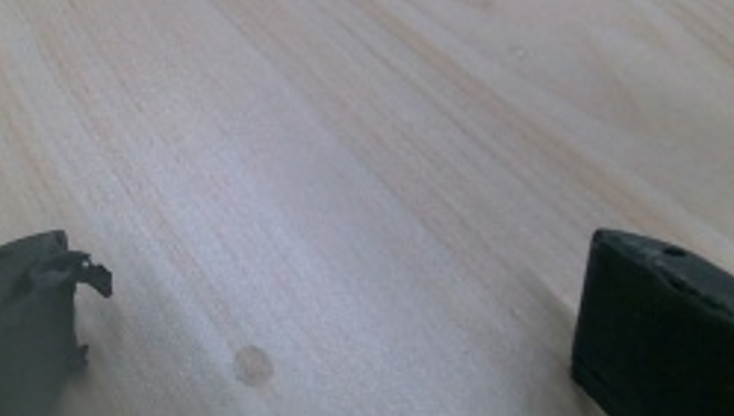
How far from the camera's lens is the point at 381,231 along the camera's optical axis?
115mm

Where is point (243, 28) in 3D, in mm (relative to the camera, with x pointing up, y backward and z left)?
(38, -136, 27)

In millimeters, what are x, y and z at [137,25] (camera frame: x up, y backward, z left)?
(40, -134, 50)

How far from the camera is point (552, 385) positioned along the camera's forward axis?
0.10 meters

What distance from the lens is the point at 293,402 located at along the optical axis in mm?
98

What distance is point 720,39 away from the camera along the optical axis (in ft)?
0.49

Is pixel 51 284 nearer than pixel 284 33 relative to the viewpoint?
Yes

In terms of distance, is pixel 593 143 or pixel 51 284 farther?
pixel 593 143

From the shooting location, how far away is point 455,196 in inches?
4.74

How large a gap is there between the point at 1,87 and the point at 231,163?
5.2cm

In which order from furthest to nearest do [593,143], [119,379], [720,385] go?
[593,143] → [119,379] → [720,385]

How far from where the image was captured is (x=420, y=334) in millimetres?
106

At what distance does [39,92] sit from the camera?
4.79 inches

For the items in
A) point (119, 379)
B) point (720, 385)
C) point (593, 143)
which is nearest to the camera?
point (720, 385)

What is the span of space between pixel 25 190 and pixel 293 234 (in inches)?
1.99

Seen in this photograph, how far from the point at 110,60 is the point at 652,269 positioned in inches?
4.15

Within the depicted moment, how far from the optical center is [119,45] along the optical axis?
130mm

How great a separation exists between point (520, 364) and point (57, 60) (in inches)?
4.20

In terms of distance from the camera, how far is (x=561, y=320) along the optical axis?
0.11 m

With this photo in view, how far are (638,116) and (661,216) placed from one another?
0.02 meters

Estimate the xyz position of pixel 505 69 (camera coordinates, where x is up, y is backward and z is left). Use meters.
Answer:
(0.028, -0.138, -0.027)

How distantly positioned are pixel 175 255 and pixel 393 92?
0.05m
